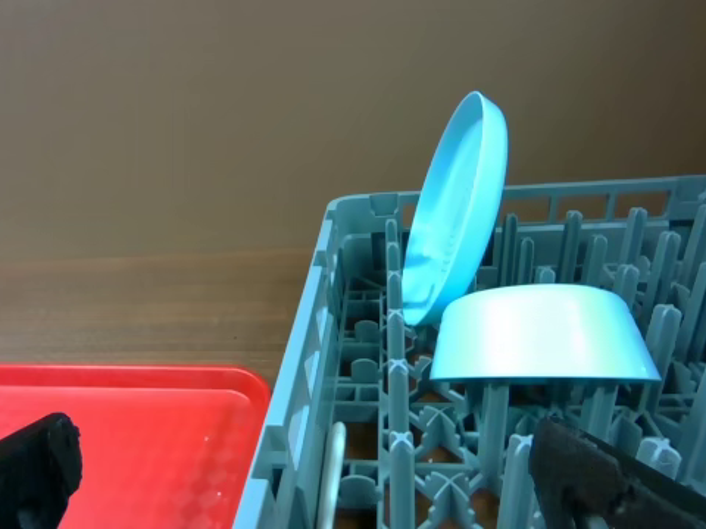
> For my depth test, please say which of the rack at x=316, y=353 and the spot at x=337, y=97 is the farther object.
the spot at x=337, y=97
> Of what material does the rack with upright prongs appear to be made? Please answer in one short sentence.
The rack appears to be made of plastic.
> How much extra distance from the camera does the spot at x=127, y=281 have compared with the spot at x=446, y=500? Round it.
32 centimetres
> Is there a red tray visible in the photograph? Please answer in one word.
Yes
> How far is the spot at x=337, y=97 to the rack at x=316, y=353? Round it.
36 centimetres
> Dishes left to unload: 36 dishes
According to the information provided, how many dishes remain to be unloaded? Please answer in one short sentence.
There are 36 dishes left to unload.
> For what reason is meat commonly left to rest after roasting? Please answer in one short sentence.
Resting allows the meat to retain more of its juices when it is carved.
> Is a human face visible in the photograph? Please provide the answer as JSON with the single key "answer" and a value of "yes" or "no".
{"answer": "no"}
